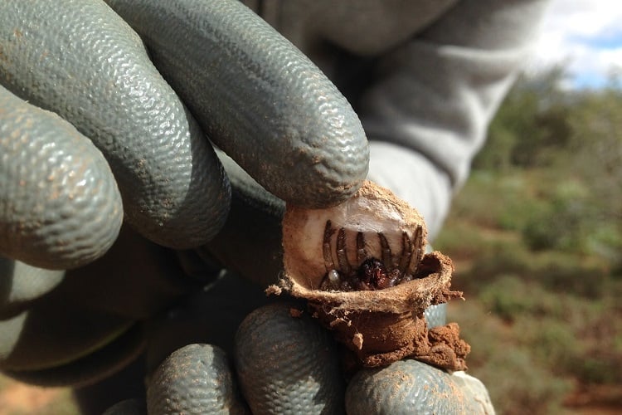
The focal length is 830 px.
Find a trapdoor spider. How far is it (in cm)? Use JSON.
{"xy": [369, 264], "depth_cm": 20.8}
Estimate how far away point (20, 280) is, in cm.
22.7
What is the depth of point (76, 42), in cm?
18.4
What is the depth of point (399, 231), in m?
0.206
